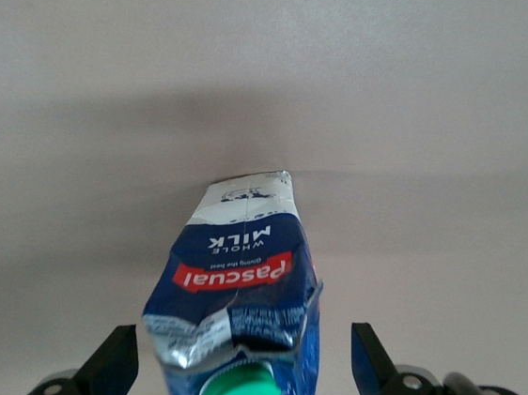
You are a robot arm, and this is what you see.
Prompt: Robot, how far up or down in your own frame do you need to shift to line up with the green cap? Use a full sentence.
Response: In the gripper's frame, the green cap sits relative to its pointing line, up or down, at 1.4 centimeters down.

